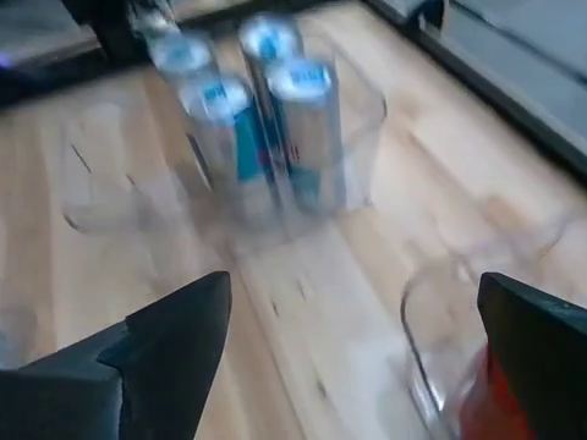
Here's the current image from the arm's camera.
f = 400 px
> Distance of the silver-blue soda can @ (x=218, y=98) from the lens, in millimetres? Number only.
296
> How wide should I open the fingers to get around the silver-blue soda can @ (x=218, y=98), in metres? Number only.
0.056
